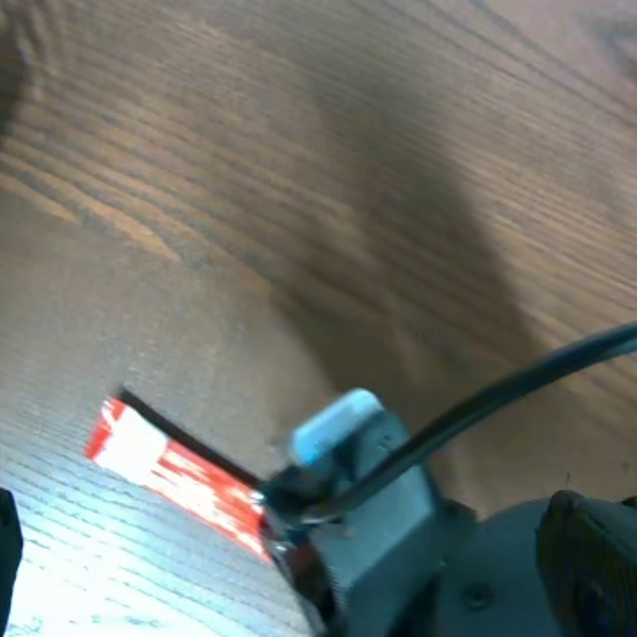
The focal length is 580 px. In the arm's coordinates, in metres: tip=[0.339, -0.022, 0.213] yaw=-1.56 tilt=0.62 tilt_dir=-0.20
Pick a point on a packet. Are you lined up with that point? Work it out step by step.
Packet: pixel (174, 468)
Spot straight below the gripper: (212, 442)
Offset right in the image ≈ -0.020 m
Offset up in the image ≈ -0.014 m
Image right, in the arm's axes = (cos(yaw), sin(yaw)) = (cos(-1.56), sin(-1.56)) = (0.011, -1.000)
Image up, in the arm's axes = (-sin(yaw), cos(yaw)) = (1.000, 0.011)
Move = offset right × image right + offset up × image up = -0.020 × (0.011, -1.000) + (-0.014) × (1.000, 0.011) = (-0.014, 0.020) m
New position = tip + move = (0.339, -0.022) + (-0.014, 0.020) = (0.325, -0.002) m
Length of the move = √((-0.014)² + 0.020²) = 0.024 m
Lined up (within 0.02 m)? 0.024 ≥ 0.02, so no
